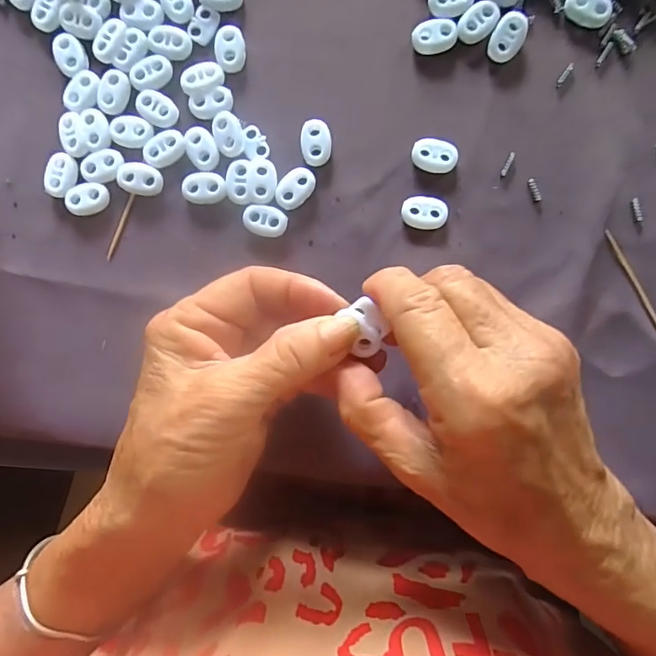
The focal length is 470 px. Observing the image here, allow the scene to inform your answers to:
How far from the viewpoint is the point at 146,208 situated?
249 millimetres

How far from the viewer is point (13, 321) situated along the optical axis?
0.249 meters

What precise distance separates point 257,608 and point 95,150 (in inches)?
9.27

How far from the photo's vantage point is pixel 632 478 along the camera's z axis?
0.753 ft

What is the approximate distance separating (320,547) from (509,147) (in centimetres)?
23.2

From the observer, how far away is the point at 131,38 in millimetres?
241

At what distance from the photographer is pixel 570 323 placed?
0.233 meters

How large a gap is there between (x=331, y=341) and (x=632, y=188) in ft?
0.572

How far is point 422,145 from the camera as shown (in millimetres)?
234

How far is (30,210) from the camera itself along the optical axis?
250 mm

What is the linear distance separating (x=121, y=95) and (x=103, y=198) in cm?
5.4

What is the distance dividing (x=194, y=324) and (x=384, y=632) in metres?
0.158

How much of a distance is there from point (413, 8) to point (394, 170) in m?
0.082

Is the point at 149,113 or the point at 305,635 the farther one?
the point at 149,113

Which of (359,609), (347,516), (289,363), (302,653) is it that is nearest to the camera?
(289,363)

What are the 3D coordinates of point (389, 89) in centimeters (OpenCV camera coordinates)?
(3.2, -12.2, 23.9)

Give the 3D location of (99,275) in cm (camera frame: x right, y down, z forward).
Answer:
(-12.1, -2.8, 24.9)

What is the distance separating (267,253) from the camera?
24.4cm

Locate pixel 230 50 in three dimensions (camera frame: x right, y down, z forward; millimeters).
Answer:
(-50, -141, 239)

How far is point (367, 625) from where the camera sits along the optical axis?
21.5 cm

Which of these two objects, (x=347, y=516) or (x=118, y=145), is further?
(x=347, y=516)

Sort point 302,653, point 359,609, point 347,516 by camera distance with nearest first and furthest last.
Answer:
point 302,653
point 359,609
point 347,516

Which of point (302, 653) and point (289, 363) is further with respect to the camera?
point (302, 653)
